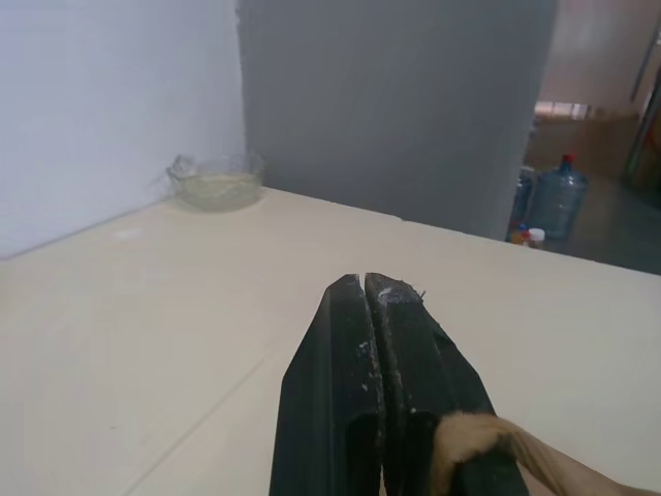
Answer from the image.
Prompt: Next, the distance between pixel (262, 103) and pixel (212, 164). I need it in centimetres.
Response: 16.4 cm

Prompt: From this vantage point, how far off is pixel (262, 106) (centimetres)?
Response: 84.1 cm

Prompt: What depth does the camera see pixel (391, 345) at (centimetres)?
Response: 6.7 cm

